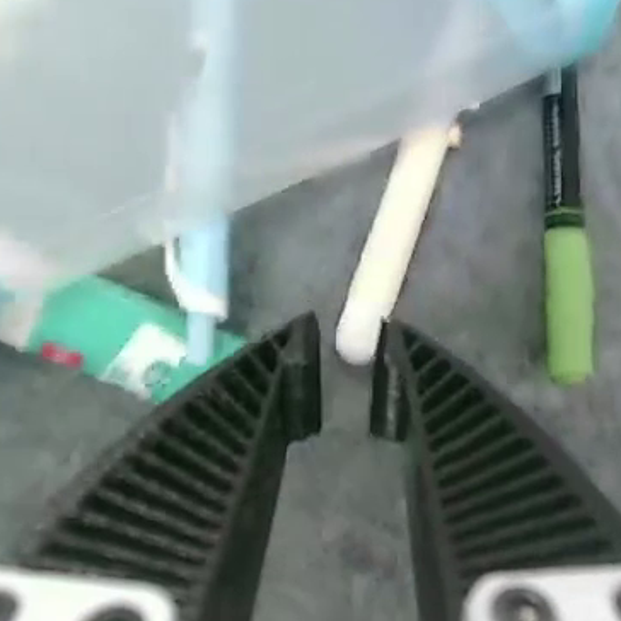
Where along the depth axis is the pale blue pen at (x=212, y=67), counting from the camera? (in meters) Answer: around 0.196 meters
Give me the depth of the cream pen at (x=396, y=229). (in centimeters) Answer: around 19.8 centimeters
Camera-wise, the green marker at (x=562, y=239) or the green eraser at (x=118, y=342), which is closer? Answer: the green eraser
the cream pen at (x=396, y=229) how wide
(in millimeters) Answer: around 12 millimeters
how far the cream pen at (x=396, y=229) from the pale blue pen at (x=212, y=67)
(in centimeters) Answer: around 6.3 centimeters
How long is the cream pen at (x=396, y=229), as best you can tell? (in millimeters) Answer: around 68 millimeters
